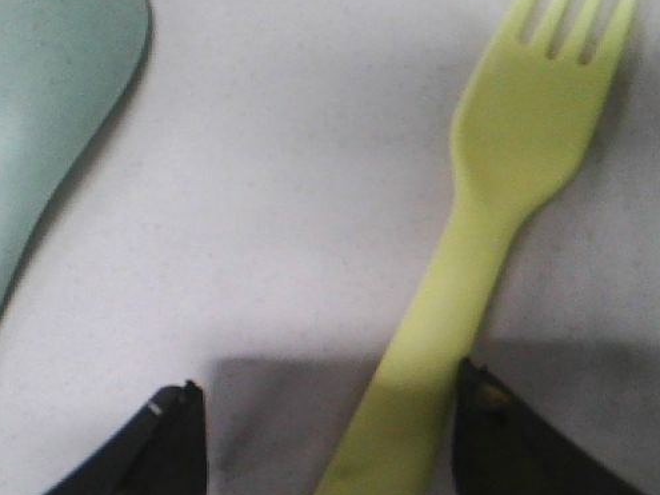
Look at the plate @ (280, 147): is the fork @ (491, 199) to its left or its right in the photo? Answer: Right
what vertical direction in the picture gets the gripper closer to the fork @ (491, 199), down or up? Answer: Up
